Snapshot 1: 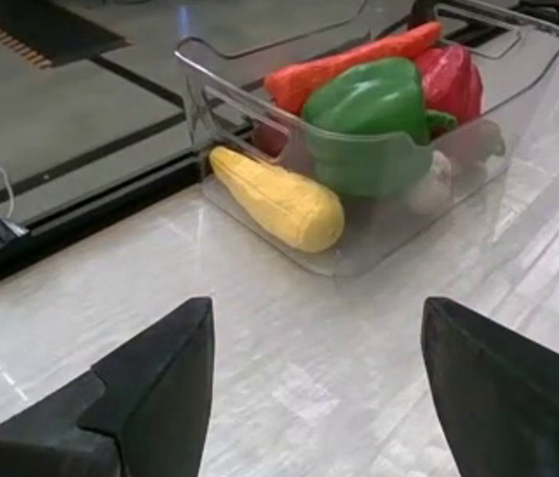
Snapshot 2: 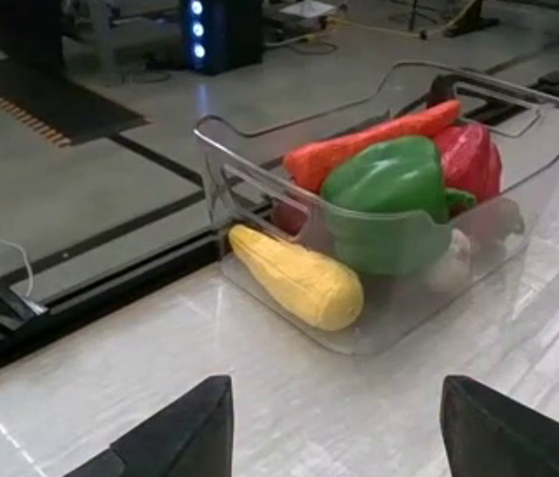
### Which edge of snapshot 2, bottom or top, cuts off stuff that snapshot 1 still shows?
bottom

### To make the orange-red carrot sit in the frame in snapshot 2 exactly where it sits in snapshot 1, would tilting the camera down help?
yes

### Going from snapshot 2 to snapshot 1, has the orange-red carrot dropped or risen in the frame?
risen

